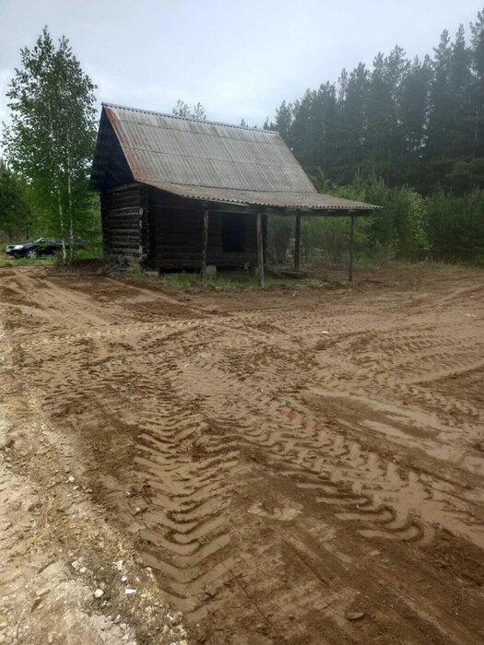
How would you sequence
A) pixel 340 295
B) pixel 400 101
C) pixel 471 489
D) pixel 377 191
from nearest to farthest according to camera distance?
pixel 471 489 < pixel 340 295 < pixel 377 191 < pixel 400 101

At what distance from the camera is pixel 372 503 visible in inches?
119

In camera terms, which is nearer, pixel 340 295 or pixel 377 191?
pixel 340 295

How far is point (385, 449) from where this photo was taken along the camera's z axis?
3820 mm

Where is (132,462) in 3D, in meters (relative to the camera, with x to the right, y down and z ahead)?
(-0.91, 1.15, 3.52)

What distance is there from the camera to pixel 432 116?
4141 cm

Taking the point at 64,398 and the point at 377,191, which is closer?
the point at 64,398

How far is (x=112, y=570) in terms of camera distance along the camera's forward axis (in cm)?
240

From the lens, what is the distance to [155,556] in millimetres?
2514

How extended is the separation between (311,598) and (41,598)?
140 centimetres

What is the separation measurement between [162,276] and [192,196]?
3.98 m

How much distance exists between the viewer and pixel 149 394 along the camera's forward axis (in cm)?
496

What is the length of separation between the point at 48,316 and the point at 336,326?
612 cm

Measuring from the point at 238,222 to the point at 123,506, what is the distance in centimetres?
1594

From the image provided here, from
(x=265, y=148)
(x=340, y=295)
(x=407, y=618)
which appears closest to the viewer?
(x=407, y=618)

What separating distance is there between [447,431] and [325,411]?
47.2 inches

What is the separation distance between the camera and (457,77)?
41.3 metres

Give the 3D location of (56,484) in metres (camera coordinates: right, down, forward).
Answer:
(-1.39, 1.21, 3.19)

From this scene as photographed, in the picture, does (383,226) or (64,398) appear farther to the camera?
(383,226)

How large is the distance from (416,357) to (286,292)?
7330 mm

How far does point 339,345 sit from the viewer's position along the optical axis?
24.1ft

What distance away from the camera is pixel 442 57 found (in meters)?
43.0

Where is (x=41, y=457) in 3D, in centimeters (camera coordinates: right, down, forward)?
(-167, 113, 355)
